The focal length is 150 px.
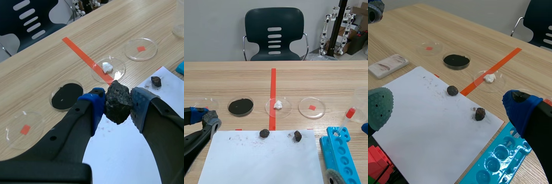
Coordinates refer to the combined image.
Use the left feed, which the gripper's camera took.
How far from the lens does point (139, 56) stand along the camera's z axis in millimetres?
409

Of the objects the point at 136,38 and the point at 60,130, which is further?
the point at 136,38

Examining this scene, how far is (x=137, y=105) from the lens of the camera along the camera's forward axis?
5.20 inches

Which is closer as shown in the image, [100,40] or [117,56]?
[117,56]

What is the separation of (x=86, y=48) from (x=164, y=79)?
0.827 feet

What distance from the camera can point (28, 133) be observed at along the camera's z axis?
351mm

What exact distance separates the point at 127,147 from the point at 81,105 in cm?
21.2

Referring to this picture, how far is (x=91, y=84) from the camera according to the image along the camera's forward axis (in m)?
0.390

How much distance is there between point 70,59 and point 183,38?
0.334 metres

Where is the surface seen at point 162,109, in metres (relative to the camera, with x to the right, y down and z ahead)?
(0.049, 0.012, 0.100)

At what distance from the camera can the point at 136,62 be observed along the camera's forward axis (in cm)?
39.9

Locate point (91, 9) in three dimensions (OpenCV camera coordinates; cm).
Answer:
(-0.1, -107.6, 196.6)

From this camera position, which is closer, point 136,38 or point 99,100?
point 99,100

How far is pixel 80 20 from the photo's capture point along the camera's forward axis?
0.582m

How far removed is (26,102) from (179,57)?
0.418 m

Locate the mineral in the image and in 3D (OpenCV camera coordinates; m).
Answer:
(117,97), at (0.024, 0.005, 0.140)

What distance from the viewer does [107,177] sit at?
26.1 centimetres

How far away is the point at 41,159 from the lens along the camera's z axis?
2.57 inches
